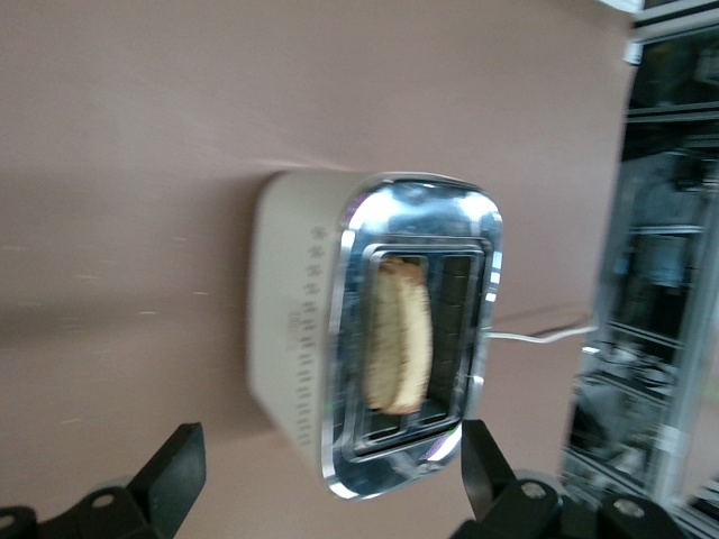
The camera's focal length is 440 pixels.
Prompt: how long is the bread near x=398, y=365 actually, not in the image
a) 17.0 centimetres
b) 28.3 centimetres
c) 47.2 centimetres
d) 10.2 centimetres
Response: d

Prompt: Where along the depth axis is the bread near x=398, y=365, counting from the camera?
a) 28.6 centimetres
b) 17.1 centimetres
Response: a

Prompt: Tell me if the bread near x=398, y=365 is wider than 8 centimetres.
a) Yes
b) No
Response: b

